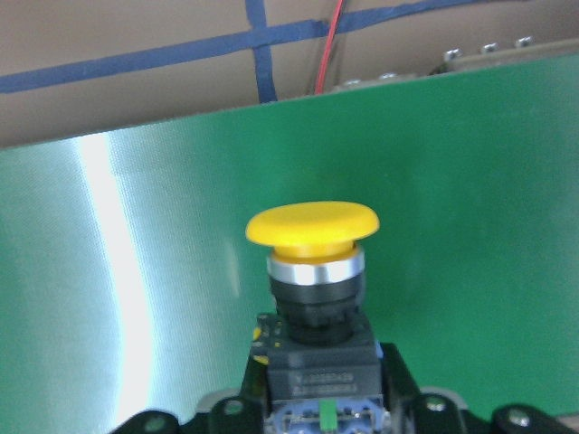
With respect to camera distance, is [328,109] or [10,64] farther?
[10,64]

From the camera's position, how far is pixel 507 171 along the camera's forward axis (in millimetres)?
172

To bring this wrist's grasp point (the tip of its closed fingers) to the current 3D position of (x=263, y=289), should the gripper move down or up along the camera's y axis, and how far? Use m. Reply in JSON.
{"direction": "up", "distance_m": 0.026}

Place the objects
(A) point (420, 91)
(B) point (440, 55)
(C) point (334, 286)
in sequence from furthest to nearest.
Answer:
(B) point (440, 55) > (A) point (420, 91) > (C) point (334, 286)

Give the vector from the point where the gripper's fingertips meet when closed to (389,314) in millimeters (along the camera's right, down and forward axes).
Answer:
(31, -16, 22)

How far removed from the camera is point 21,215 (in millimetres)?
183

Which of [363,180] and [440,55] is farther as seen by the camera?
[440,55]

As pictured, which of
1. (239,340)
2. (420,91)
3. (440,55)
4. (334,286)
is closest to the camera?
(334,286)

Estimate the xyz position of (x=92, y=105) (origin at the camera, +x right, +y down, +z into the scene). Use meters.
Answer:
(-0.115, -0.065, 0.244)

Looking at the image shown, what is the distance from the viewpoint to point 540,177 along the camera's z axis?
17.2cm

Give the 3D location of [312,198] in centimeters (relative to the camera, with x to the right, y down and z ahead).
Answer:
(0.9, -0.8, 17.6)

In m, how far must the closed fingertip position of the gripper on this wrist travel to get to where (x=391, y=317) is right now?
0.041

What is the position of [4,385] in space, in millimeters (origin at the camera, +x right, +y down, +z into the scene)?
(-134, 79, 194)

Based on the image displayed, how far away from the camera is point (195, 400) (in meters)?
0.189

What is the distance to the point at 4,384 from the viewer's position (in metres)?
0.194

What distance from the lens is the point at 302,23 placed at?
233 mm

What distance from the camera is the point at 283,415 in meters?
0.132

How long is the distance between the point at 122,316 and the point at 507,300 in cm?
16.8

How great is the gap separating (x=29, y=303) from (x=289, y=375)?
0.131m

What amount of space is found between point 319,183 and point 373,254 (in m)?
0.038

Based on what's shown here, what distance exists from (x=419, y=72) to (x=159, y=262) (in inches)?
6.76

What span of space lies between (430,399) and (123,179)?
141 mm

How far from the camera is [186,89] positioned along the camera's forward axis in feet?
0.790

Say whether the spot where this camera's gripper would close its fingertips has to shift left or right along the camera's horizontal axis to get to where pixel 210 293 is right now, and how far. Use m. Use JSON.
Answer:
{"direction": "left", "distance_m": 0.047}

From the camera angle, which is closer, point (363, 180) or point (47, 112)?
point (363, 180)

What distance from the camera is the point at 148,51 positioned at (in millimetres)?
238

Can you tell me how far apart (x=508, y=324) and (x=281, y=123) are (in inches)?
5.09
